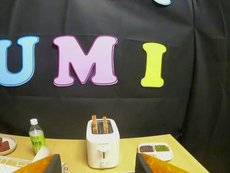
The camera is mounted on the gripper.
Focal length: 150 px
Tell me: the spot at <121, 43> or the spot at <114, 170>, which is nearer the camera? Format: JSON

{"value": "spot at <114, 170>"}

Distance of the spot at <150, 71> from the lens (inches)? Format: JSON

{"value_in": 36.4}

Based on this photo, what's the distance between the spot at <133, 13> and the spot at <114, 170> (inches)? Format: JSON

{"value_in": 38.7}

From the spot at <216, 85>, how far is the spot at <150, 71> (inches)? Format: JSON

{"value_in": 18.7}

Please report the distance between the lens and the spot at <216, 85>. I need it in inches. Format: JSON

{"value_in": 34.1}

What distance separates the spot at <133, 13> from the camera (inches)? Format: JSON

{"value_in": 34.2}

